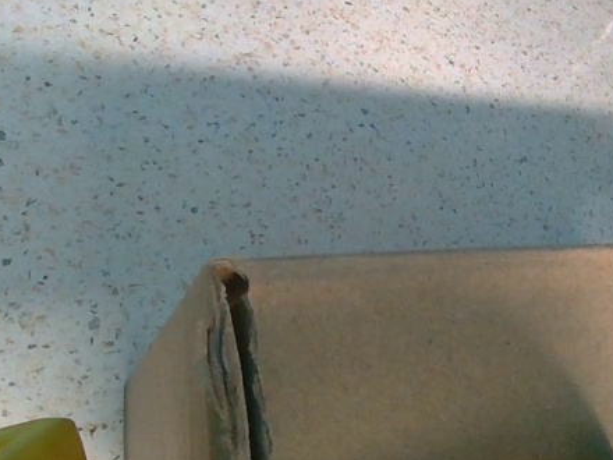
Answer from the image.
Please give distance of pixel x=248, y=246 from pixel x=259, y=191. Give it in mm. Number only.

27

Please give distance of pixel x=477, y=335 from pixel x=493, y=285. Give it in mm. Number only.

11

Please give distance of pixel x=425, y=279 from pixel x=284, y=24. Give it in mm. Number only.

236

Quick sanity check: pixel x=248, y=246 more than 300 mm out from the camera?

No.

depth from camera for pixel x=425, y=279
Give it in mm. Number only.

91

